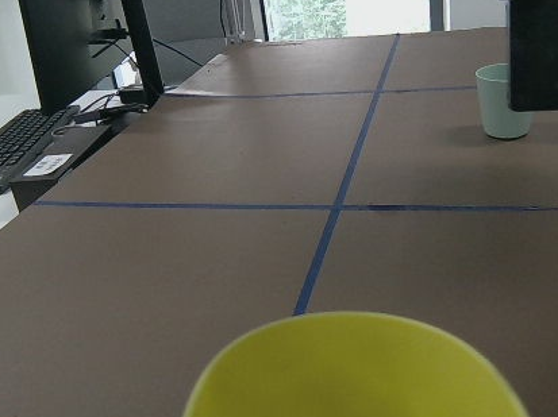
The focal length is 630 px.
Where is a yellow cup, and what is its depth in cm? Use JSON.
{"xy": [334, 396], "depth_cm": 16.1}
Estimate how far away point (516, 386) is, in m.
0.437
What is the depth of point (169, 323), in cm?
54.4
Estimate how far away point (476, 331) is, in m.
0.492
